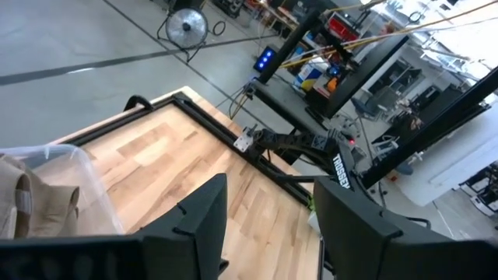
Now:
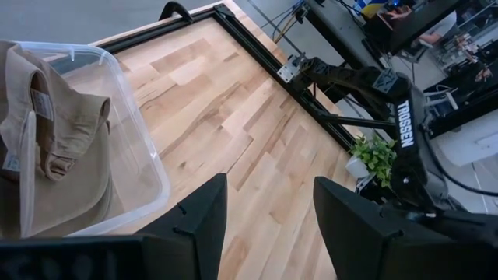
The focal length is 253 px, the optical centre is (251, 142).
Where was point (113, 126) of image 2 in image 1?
[81, 211]
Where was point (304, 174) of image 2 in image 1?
[268, 234]
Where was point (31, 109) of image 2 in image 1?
[14, 205]
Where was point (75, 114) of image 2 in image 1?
[45, 206]
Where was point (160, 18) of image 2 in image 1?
[125, 108]
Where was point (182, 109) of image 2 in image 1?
[147, 187]
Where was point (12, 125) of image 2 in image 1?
out of view
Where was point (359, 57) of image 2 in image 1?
[304, 123]
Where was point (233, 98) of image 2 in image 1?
[194, 171]
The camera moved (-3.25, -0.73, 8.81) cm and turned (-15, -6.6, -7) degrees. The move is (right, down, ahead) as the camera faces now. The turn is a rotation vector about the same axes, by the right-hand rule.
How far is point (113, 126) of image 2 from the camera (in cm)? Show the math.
Same point in image 1: (81, 211)
Lens distortion: small
Without the rotation = (81, 211) rotated by (15, 6.6, 7) degrees = (121, 124)
Disparity in x = 121 - 113 = 8 px, too small to triangulate
Depth by eye ~ 42.7 cm
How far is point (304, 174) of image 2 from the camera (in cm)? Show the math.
Same point in image 1: (268, 234)
Lens distortion: small
Without the rotation = (268, 234) rotated by (15, 6.6, 7) degrees = (289, 168)
Disparity in x = 289 - 304 = -15 px
Pixels from centre = 289 - 251 = 38 px
Depth = (focal length * move right - pixels from centre * move ahead) / disparity = (253 * (-3.25) - 38 * 8.81) / (-15) = (-822.25 - 334.78) / (-15) = -1157.03 / (-15) = 77.1 cm
